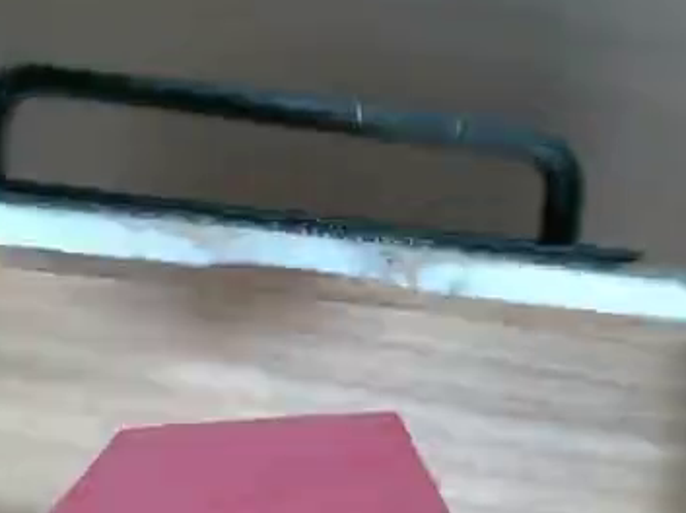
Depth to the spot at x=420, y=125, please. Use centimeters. I'd estimate 22.9 centimeters.
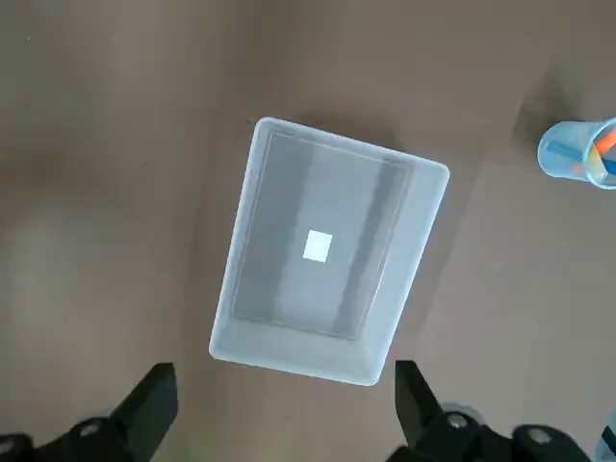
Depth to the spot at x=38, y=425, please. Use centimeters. I'd estimate 62.5 centimeters.
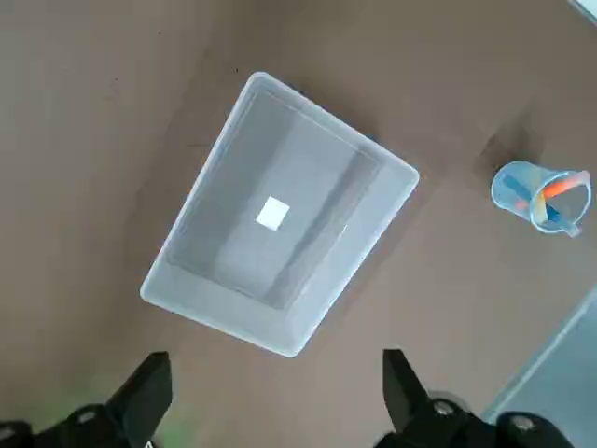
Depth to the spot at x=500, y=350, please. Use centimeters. I'd estimate 71.8 centimeters.
